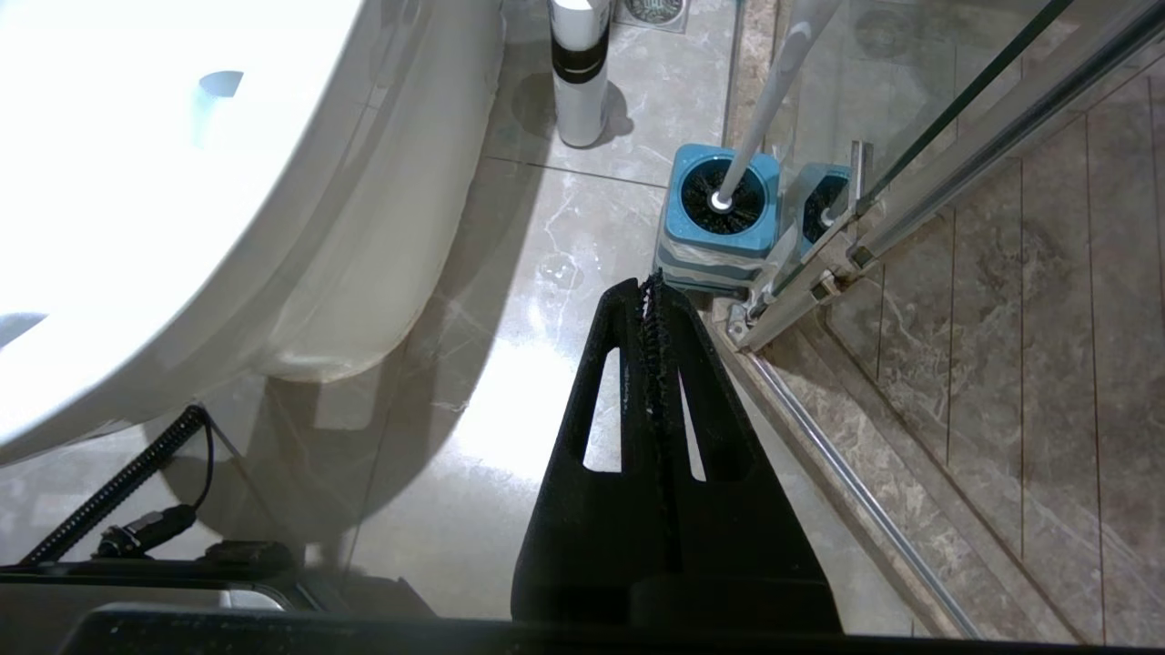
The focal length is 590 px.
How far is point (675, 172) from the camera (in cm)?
53.8
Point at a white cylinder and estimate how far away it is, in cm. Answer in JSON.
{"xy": [576, 66], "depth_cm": 58.3}
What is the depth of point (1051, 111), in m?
0.21
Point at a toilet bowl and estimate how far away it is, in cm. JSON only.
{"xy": [240, 137], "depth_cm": 29.6}
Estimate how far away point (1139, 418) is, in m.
0.59
